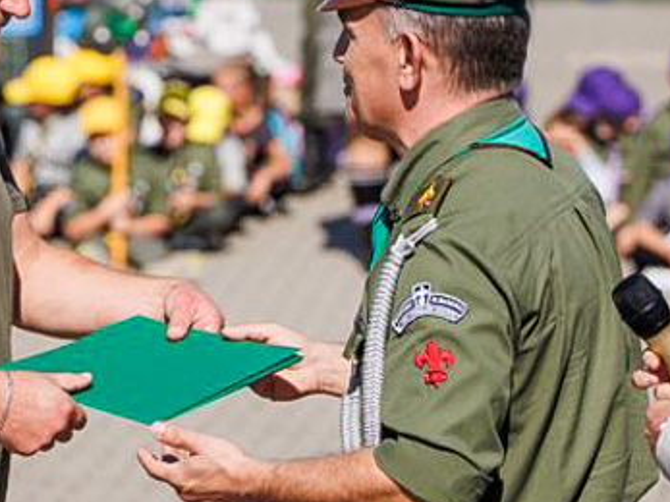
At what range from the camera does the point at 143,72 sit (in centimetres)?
1244

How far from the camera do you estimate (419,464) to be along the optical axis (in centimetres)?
343

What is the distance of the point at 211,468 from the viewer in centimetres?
357

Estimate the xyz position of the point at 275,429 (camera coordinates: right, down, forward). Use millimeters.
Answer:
(-231, 687, 9143)

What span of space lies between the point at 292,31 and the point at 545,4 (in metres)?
6.83

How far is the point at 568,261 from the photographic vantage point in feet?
11.9

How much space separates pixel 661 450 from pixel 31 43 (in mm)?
10910

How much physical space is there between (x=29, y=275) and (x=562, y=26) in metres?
18.4

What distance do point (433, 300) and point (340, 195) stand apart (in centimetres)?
1066

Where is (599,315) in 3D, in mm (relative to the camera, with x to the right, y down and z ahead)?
(412, 100, 3698)

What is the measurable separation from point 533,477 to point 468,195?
1.46 ft

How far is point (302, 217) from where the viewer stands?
44.4 ft

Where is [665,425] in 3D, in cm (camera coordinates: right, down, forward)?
(49, 26, 353)

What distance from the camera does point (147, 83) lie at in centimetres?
1241

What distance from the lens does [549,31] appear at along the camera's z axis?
21.9 meters

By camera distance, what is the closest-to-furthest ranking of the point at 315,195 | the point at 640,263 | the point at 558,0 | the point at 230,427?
1. the point at 230,427
2. the point at 640,263
3. the point at 315,195
4. the point at 558,0

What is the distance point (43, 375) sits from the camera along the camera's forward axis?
3.75 meters

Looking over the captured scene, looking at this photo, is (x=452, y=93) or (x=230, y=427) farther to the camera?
(x=230, y=427)

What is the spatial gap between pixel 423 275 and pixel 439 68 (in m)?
0.37

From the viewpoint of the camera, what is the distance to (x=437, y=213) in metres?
3.59

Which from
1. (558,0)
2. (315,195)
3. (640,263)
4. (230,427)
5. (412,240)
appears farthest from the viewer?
(558,0)

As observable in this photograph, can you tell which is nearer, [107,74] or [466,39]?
[466,39]

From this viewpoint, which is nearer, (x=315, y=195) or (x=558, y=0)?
(x=315, y=195)
